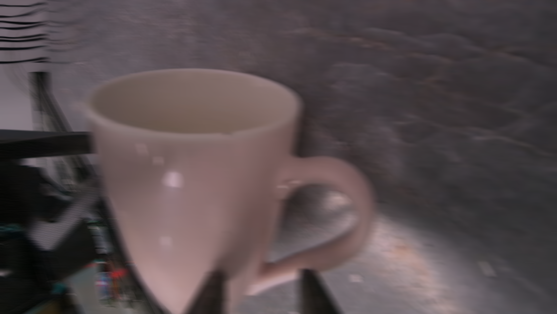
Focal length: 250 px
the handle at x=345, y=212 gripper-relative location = 4.2 cm to the right, then 0.4 cm up, then 3.1 cm forward.
